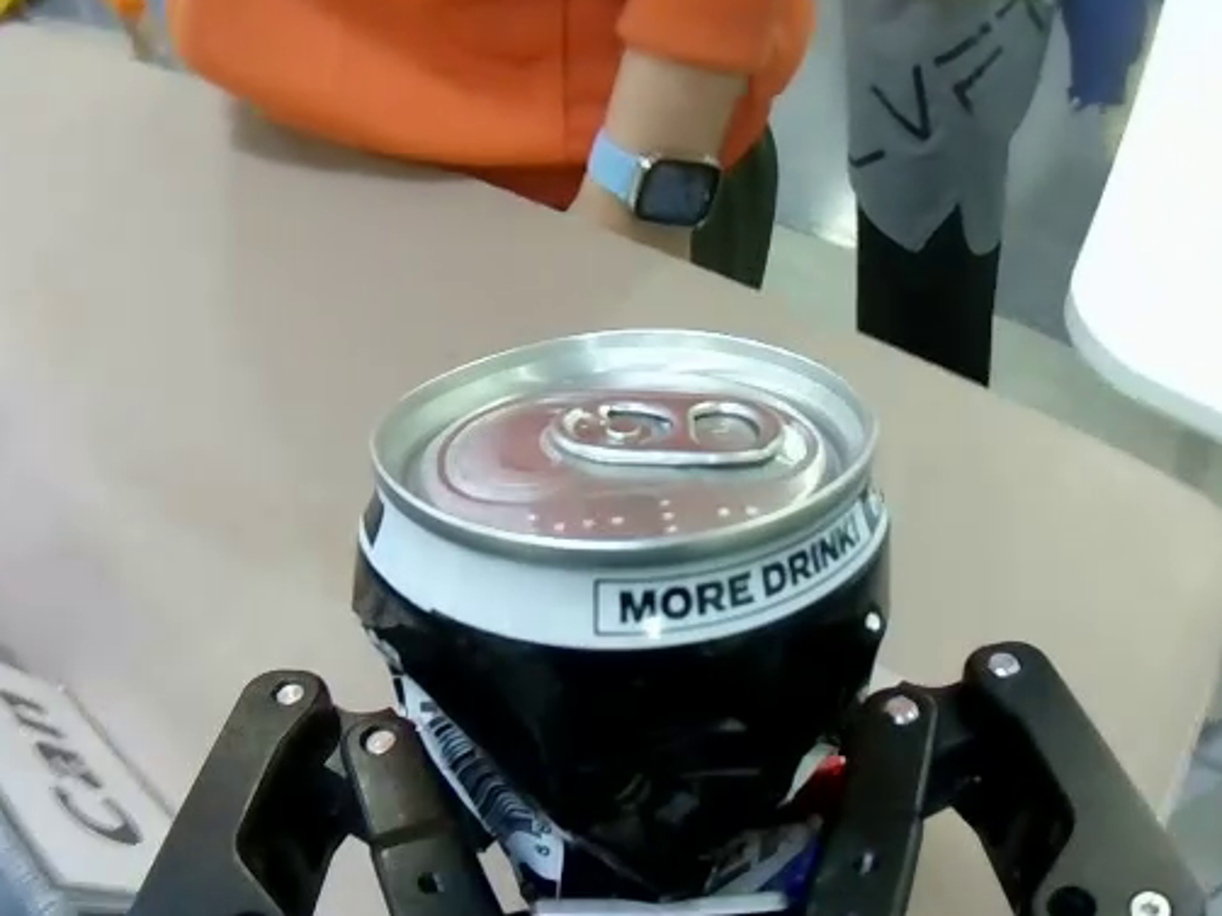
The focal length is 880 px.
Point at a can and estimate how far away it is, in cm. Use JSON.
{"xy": [623, 526], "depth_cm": 10.0}
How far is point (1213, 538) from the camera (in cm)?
25.7
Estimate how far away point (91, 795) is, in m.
0.193
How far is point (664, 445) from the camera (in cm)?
11.8
